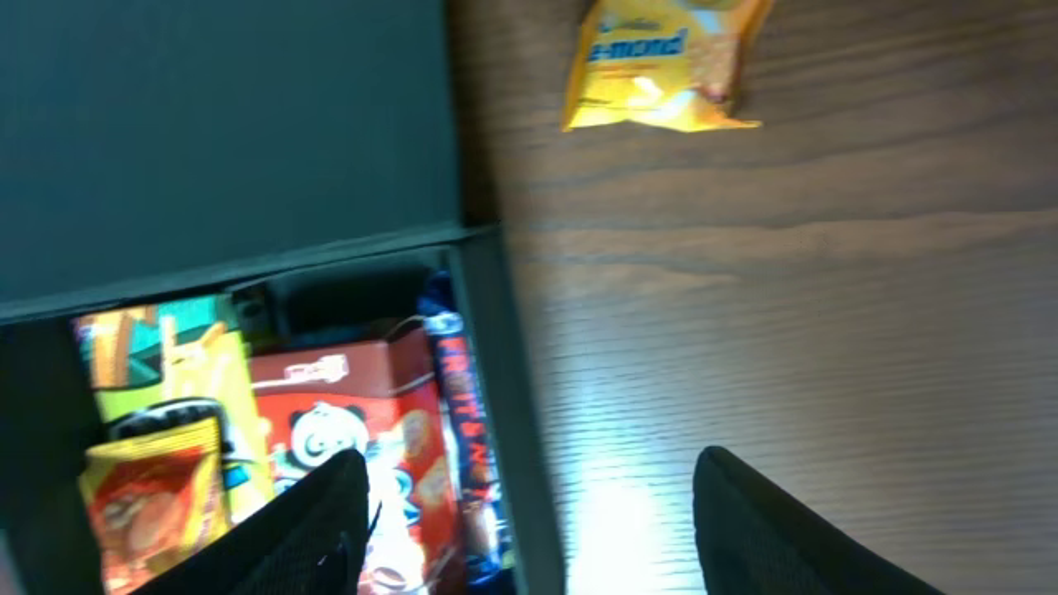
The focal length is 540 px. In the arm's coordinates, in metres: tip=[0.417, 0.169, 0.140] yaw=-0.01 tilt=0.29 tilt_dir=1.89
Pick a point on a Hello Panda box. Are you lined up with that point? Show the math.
Hello Panda box: at (347, 395)
Going straight down, the gripper lands at: (557, 322)
Error right in the image ≈ -0.079 m
Error up in the image ≈ -0.022 m
Image right, in the arm's axes = (cos(yaw), sin(yaw)) = (cos(-0.01), sin(-0.01)) = (1.000, -0.010)
Image up, in the arm's axes = (-sin(yaw), cos(yaw)) = (0.010, 1.000)
Move = error right × image right + error up × image up = -0.079 × (1.000, -0.010) + (-0.022) × (0.010, 1.000) = (-0.079, -0.021) m
Goal = tip + move = (0.417, 0.169) + (-0.079, -0.021) = (0.338, 0.148) m
Length of the move = √((-0.079)² + (-0.021)²) = 0.082 m
Lined up (within 0.02 m)? 0.082 ≥ 0.02, so no
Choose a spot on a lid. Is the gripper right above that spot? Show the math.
Lid: at (228, 131)
Going straight down, the gripper lands at: (557, 322)
Error right in the image ≈ -0.109 m
Error up in the image ≈ 0.076 m
Image right, in the arm's axes = (cos(yaw), sin(yaw)) = (cos(-0.01), sin(-0.01)) = (1.000, -0.010)
Image up, in the arm's axes = (-sin(yaw), cos(yaw)) = (0.010, 1.000)
Move = error right × image right + error up × image up = -0.109 × (1.000, -0.010) + 0.076 × (0.010, 1.000) = (-0.108, 0.077) m
Goal = tip + move = (0.417, 0.169) + (-0.108, 0.077) = (0.309, 0.246) m
Length of the move = √((-0.108)² + 0.077²) = 0.133 m
Lined up (within 0.02 m)? 0.133 ≥ 0.02, so no
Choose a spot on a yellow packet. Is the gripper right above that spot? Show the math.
Yellow packet: at (152, 490)
Going straight down, the gripper lands at: (557, 322)
Error right in the image ≈ -0.160 m
Error up in the image ≈ -0.064 m
Image right, in the arm's axes = (cos(yaw), sin(yaw)) = (cos(-0.01), sin(-0.01)) = (1.000, -0.010)
Image up, in the arm's axes = (-sin(yaw), cos(yaw)) = (0.010, 1.000)
Move = error right × image right + error up × image up = -0.160 × (1.000, -0.010) + (-0.064) × (0.010, 1.000) = (-0.161, -0.062) m
Goal = tip + move = (0.417, 0.169) + (-0.161, -0.062) = (0.256, 0.107) m
Length of the move = √((-0.161)² + (-0.062)²) = 0.173 m
Lined up (within 0.02 m)? 0.173 ≥ 0.02, so no
